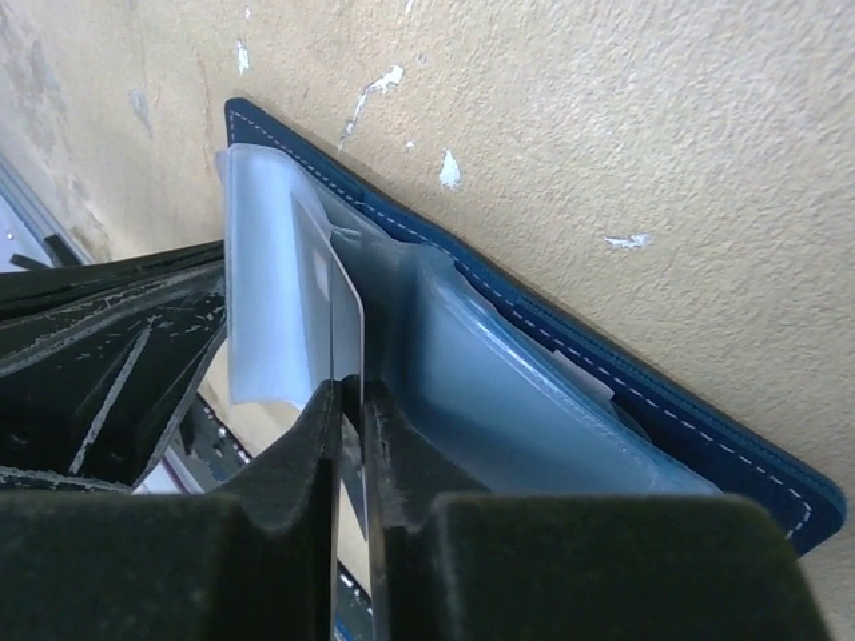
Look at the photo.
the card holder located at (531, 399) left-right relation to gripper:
right
